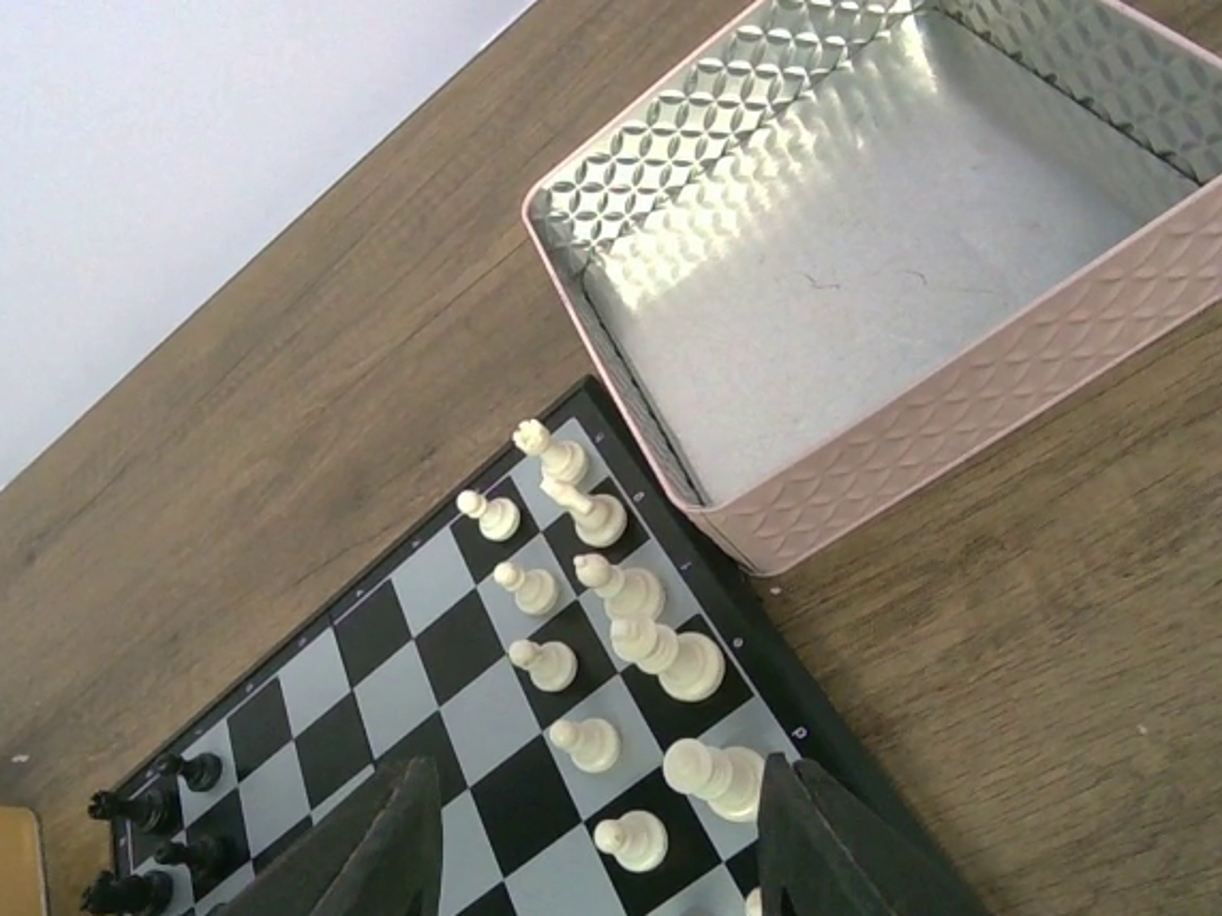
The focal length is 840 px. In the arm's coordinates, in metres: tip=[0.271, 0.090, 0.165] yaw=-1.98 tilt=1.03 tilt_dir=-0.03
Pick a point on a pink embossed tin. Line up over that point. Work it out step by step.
Pink embossed tin: at (876, 225)
Where the gripper would land: (910, 893)
Gap right in the picture ~ 0.026 m (measured parallel to the ground, though from here the point appears left of the landing spot)
Gap up in the picture ~ 0.212 m
Picture right, in the arm's axes = (cos(yaw), sin(yaw)) = (cos(-1.98), sin(-1.98)) = (-0.398, -0.917)
Picture up, in the arm's axes = (-sin(yaw), cos(yaw)) = (0.917, -0.398)
Move = gap right * picture right + gap up * picture up = 0.026 * (-0.398, -0.917) + 0.212 * (0.917, -0.398) = (0.184, -0.108) m
Goal = tip + move = (0.271, 0.090) + (0.184, -0.108) = (0.455, -0.018) m
Length of the move = sqrt(0.184**2 + (-0.108)**2) = 0.213 m
Lined up before the move (within 0.02 m)? 0.213 >= 0.02, so no
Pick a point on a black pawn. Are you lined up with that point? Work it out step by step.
Black pawn: at (200, 771)
Where the gripper would land: (910, 893)
Gap right in the picture ~ -0.255 m
Gap up in the picture ~ 0.048 m
Picture right, in the arm's axes = (cos(yaw), sin(yaw)) = (cos(-1.98), sin(-1.98)) = (-0.398, -0.917)
Picture up, in the arm's axes = (-sin(yaw), cos(yaw)) = (0.917, -0.398)
Move = gap right * picture right + gap up * picture up = -0.255 * (-0.398, -0.917) + 0.048 * (0.917, -0.398) = (0.146, 0.215) m
Goal = tip + move = (0.271, 0.090) + (0.146, 0.215) = (0.417, 0.305) m
Length of the move = sqrt(0.146**2 + 0.215**2) = 0.260 m
Lined up (within 0.02 m)? 0.260 >= 0.02, so no
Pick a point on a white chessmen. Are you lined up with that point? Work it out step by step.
White chessmen: at (628, 589)
Where the gripper would land: (910, 893)
Gap right in the picture ~ -0.060 m
Gap up in the picture ~ 0.083 m
Picture right, in the arm's axes = (cos(yaw), sin(yaw)) = (cos(-1.98), sin(-1.98)) = (-0.398, -0.917)
Picture up, in the arm's axes = (-sin(yaw), cos(yaw)) = (0.917, -0.398)
Move = gap right * picture right + gap up * picture up = -0.060 * (-0.398, -0.917) + 0.083 * (0.917, -0.398) = (0.100, 0.022) m
Goal = tip + move = (0.271, 0.090) + (0.100, 0.022) = (0.371, 0.112) m
Length of the move = sqrt(0.100**2 + 0.022**2) = 0.102 m
Lined up (within 0.02 m)? 0.102 >= 0.02, so no
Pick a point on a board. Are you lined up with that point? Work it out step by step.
Board: at (401, 673)
Where the gripper would land: (910, 893)
Gap right in the picture ~ -0.162 m
Gap up in the picture ~ 0.077 m
Picture right, in the arm's axes = (cos(yaw), sin(yaw)) = (cos(-1.98), sin(-1.98)) = (-0.398, -0.917)
Picture up, in the arm's axes = (-sin(yaw), cos(yaw)) = (0.917, -0.398)
Move = gap right * picture right + gap up * picture up = -0.162 * (-0.398, -0.917) + 0.077 * (0.917, -0.398) = (0.135, 0.118) m
Goal = tip + move = (0.271, 0.090) + (0.135, 0.118) = (0.406, 0.208) m
Length of the move = sqrt(0.135**2 + 0.118**2) = 0.179 m
Lined up (within 0.02 m)? 0.179 >= 0.02, so no
